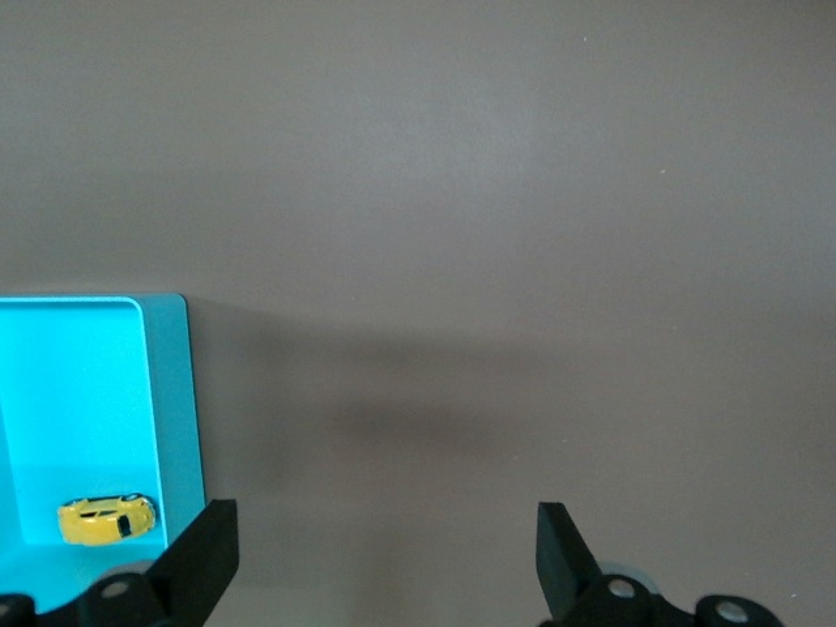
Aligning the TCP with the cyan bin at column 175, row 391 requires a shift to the left.
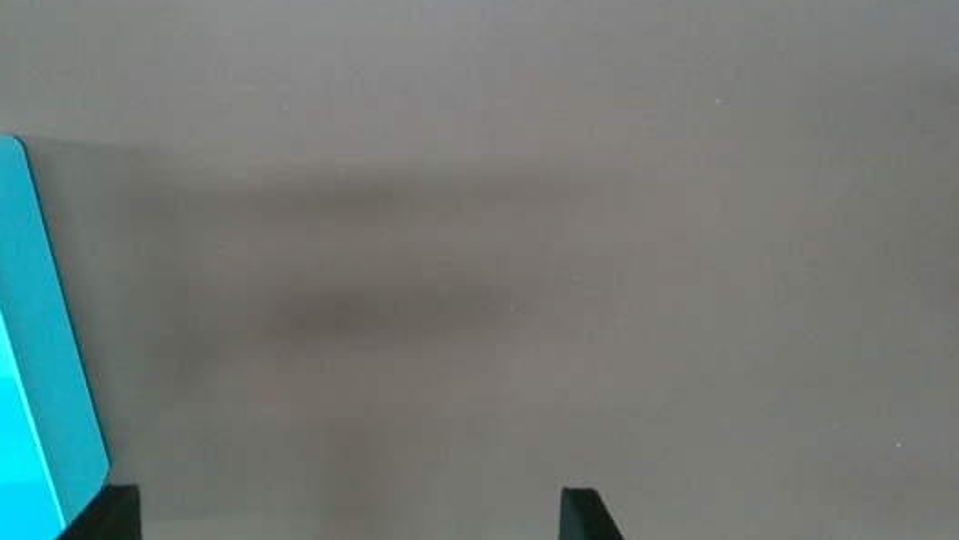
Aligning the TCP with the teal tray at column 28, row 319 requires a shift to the left.
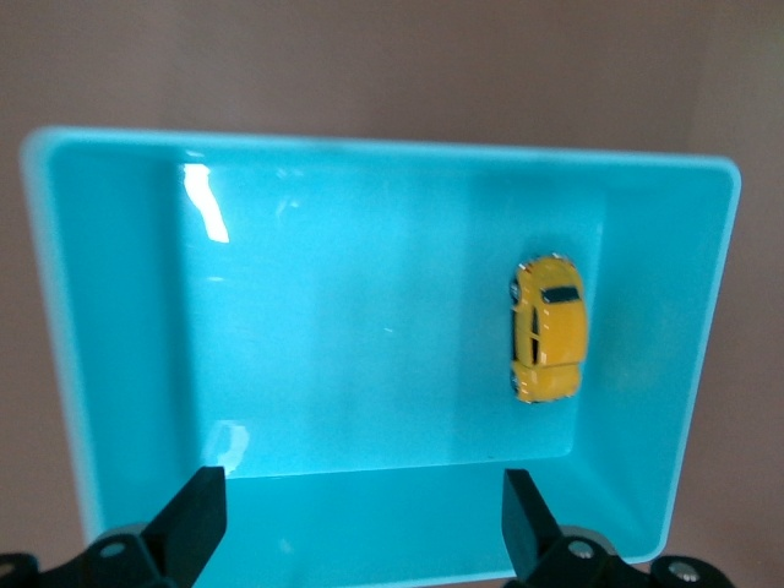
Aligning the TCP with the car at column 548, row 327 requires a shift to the right.
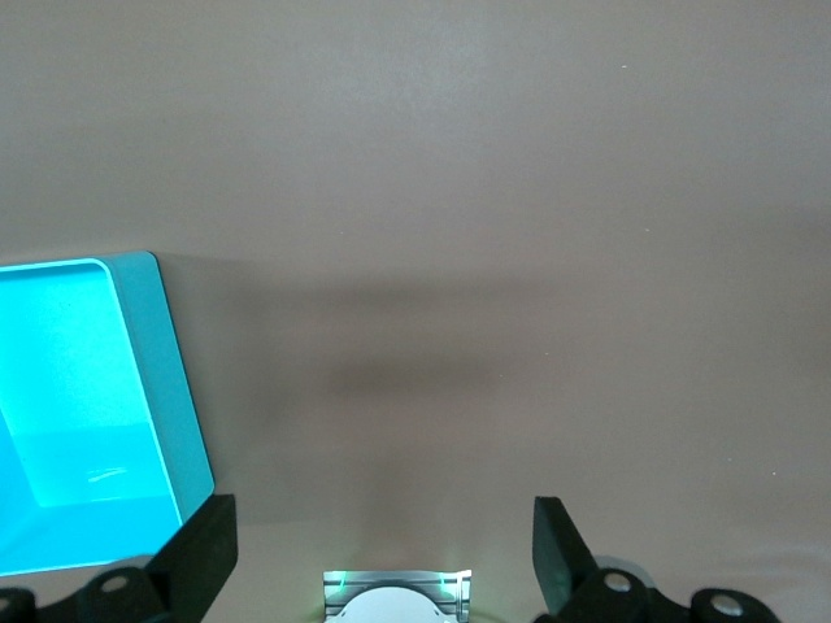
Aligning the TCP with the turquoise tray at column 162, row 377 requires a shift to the left.
